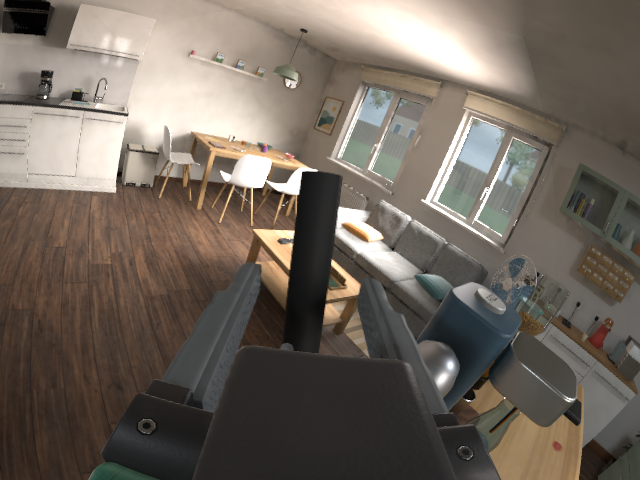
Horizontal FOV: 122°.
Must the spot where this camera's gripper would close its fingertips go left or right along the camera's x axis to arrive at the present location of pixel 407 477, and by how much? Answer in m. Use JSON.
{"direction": "right", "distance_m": 0.016}

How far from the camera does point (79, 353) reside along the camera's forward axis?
1.15m

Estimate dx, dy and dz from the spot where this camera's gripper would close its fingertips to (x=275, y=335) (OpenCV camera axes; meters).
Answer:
(-0.300, 0.631, 1.811)

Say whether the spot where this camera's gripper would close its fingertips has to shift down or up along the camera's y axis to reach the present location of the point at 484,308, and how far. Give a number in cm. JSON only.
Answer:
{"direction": "down", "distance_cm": 5.0}

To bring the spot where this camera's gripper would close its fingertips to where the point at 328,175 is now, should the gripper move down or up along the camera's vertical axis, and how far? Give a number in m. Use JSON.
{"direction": "up", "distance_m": 0.057}

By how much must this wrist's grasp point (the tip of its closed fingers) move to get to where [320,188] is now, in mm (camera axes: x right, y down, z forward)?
(6, -50, -21)

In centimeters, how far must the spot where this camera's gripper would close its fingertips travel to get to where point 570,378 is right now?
32.2

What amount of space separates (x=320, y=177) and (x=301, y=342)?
0.09 meters

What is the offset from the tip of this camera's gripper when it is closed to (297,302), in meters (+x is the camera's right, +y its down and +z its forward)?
(-0.006, 0.008, -0.013)

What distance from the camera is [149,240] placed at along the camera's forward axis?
2350mm

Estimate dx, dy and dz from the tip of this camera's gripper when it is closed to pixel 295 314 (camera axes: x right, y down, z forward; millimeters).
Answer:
(-7, 14, -12)

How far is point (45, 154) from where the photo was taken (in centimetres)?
207.6

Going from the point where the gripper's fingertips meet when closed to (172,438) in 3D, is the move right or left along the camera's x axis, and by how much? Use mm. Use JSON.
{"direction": "left", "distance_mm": 23}

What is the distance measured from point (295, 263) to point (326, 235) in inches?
0.84

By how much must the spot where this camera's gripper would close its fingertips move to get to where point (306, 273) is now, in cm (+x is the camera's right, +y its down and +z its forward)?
(-0.1, -0.8, -1.6)

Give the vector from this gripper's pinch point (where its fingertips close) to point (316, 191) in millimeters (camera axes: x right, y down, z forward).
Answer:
(4, -49, -21)

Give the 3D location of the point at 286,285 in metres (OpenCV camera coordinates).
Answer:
(-0.264, 0.359, 2.343)

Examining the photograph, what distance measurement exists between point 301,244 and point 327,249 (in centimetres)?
1.3

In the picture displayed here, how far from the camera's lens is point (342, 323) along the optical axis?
218.7 cm

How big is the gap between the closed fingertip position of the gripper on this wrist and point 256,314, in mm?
2053
